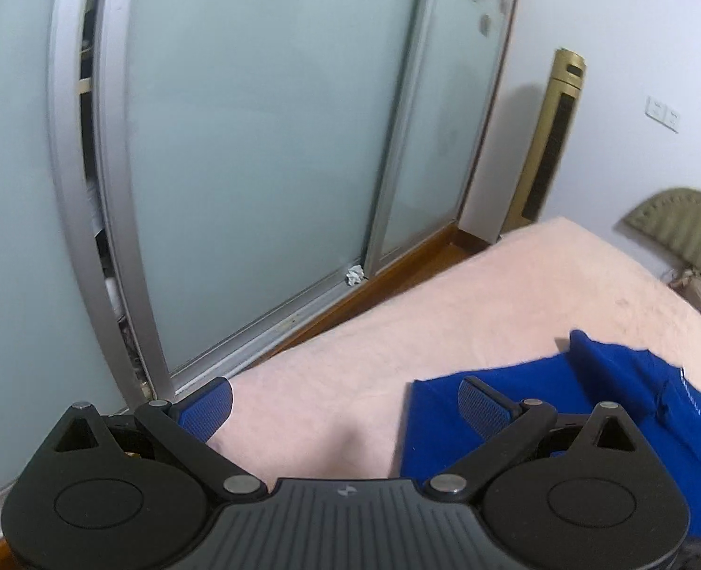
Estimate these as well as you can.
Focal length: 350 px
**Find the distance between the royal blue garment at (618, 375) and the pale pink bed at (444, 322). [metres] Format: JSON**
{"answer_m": 0.190}

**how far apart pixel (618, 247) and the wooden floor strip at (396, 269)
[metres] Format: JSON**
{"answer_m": 1.035}

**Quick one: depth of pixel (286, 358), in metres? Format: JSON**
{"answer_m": 0.260}

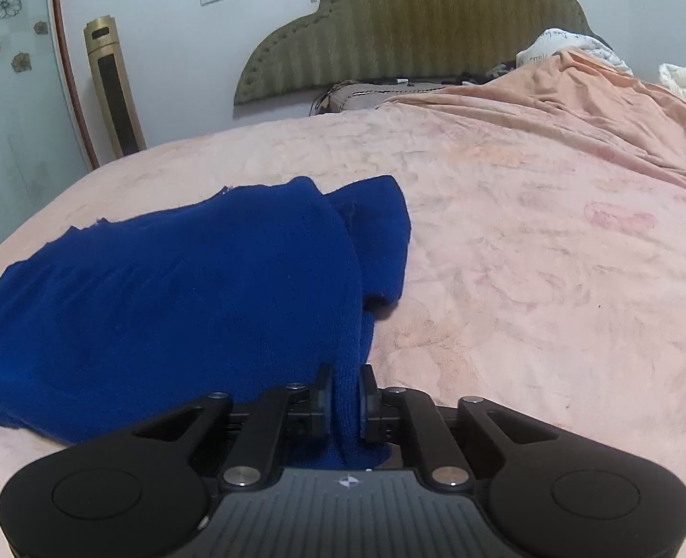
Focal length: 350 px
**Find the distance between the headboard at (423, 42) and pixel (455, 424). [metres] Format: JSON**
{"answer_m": 1.577}

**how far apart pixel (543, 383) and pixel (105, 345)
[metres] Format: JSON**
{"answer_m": 0.228}

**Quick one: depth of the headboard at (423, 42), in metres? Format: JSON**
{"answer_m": 1.229}

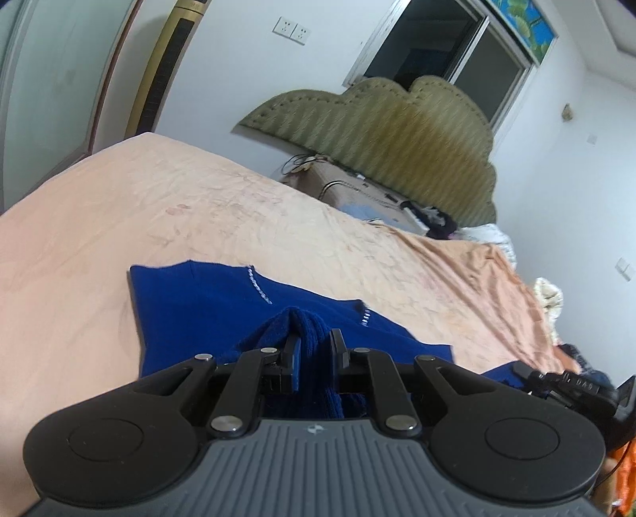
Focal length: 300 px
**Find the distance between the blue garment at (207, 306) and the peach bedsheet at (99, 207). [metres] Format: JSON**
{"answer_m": 0.231}

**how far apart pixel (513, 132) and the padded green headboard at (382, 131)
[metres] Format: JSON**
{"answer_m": 1.155}

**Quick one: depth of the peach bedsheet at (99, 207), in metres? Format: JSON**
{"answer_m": 0.331}

